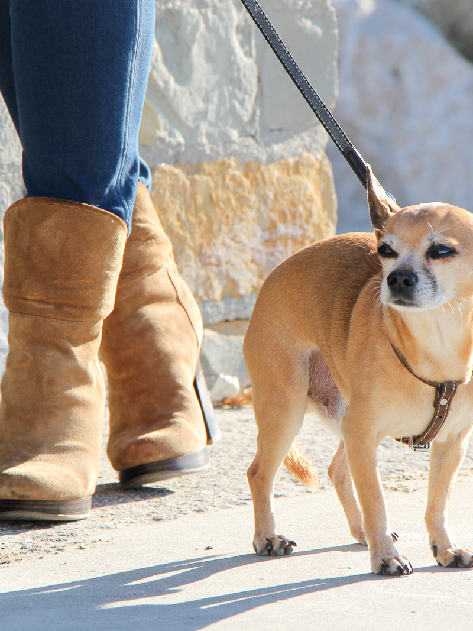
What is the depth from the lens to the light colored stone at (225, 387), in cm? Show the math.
Edges: (209, 390), (240, 389)
Real size across the view ≈ 10.3 cm
Size in pixels = √((240 - 209)² + (390 - 389)²) = 31 px
Focal length ≈ 1930 px
Distance = focal length × real size / size in pixels = 1930 × 10.3 / 31 = 641.3 cm
